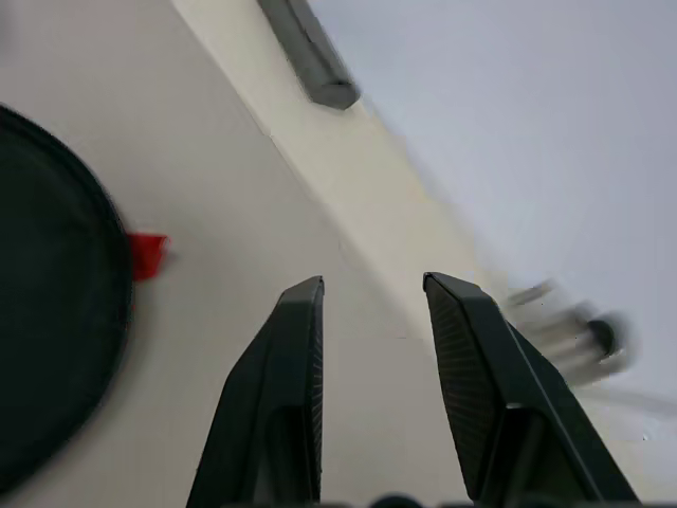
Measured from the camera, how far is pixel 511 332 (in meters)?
0.070

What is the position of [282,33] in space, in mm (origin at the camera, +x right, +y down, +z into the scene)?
(-58, -254, 478)

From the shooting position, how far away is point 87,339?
202mm

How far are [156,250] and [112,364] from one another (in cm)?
7.0

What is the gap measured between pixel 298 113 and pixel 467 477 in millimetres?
420

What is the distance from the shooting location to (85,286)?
213 millimetres

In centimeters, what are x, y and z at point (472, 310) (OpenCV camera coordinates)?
(2.5, 1.0, 7.4)

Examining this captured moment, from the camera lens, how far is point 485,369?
6.4cm

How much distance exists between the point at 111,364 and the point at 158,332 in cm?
2.7

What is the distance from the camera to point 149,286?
0.766ft

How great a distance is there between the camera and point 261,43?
1.508ft

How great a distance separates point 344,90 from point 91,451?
41.4cm

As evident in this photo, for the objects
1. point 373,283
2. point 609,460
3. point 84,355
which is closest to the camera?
point 609,460

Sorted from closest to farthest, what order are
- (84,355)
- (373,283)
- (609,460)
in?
(609,460) < (84,355) < (373,283)

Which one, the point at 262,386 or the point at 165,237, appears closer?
the point at 262,386

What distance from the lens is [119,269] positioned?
226mm

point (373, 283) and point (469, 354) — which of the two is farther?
point (373, 283)

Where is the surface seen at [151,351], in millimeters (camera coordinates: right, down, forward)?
(-94, 51, 215)

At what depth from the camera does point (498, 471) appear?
0.211 ft

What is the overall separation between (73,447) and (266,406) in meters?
0.167

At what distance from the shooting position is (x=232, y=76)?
15.90 inches

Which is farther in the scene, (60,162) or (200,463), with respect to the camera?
(60,162)

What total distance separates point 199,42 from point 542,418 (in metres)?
0.436
